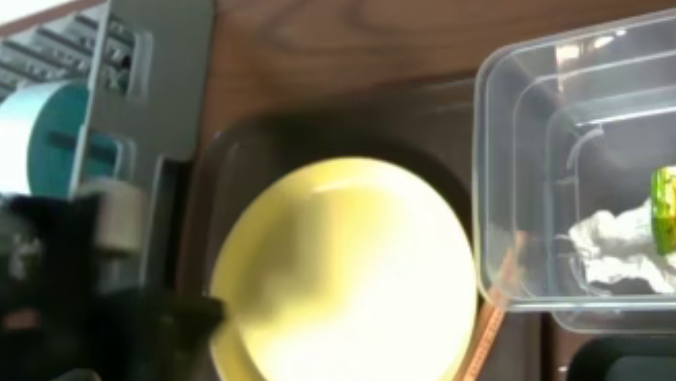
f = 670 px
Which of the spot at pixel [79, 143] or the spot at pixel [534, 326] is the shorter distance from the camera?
spot at pixel [534, 326]
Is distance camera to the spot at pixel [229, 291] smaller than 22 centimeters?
No.
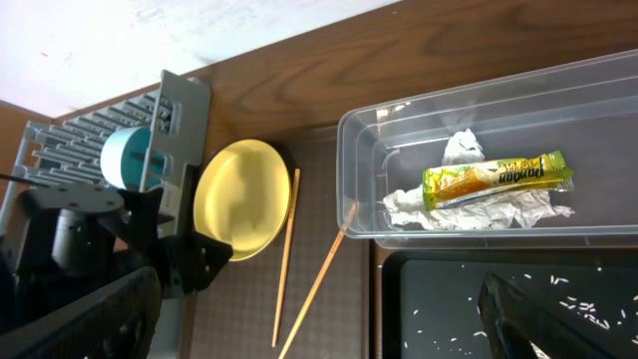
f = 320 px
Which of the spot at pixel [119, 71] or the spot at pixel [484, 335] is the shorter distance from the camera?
spot at pixel [484, 335]
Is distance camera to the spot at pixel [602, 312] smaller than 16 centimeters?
No.
